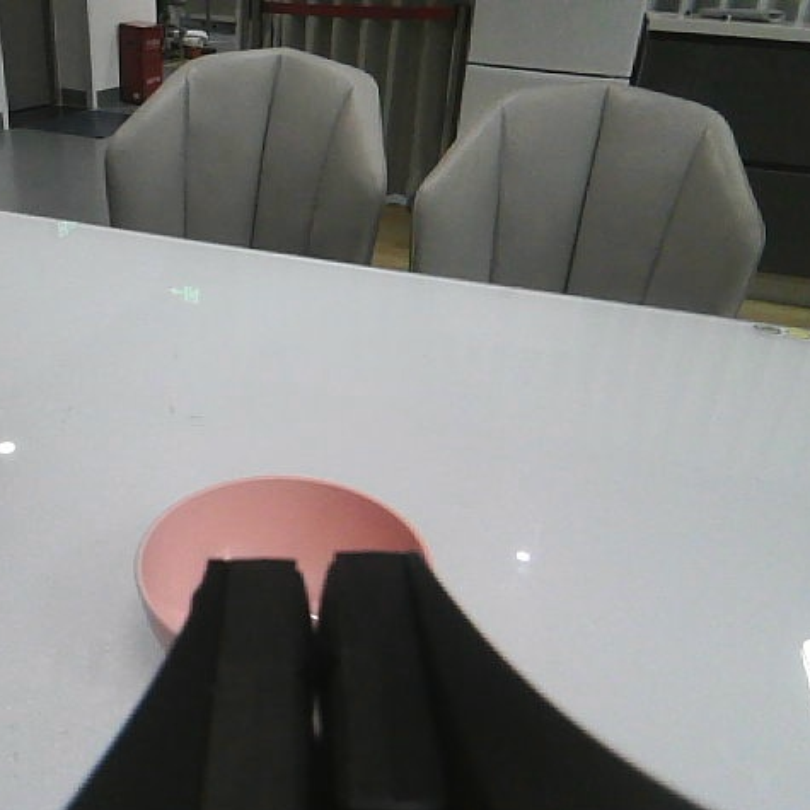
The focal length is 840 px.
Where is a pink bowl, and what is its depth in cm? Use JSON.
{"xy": [294, 519], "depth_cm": 44.5}
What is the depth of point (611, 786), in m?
0.07
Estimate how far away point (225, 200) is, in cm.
144.9
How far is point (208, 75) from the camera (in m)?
1.40
